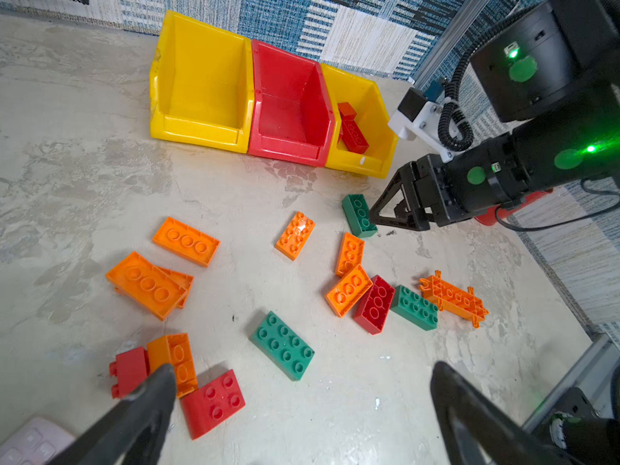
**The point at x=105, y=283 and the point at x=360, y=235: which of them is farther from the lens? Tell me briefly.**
Looks like the point at x=360, y=235.

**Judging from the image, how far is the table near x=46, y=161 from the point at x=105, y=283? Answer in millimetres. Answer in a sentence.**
I'd say 154 millimetres.

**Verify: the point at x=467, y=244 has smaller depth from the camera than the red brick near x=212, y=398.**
No

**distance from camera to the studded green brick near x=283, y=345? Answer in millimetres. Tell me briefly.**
Depth: 273 millimetres.

